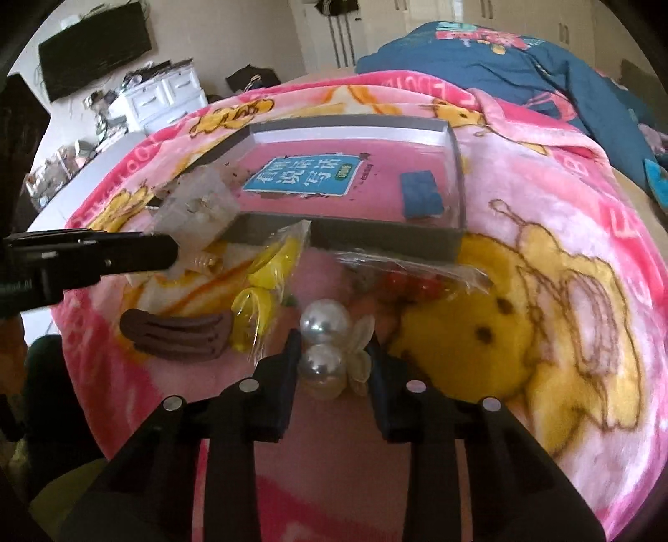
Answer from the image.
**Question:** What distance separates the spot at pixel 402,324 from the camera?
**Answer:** 14.0 centimeters

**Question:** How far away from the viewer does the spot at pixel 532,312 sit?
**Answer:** 12.2 centimeters

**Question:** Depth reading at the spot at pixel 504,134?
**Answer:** 28.1 centimeters

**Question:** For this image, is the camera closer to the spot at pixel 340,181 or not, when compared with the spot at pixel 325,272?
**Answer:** no

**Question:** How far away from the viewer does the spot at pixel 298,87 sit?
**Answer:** 57.5 centimeters

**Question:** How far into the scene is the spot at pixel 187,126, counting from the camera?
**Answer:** 51.0 centimeters

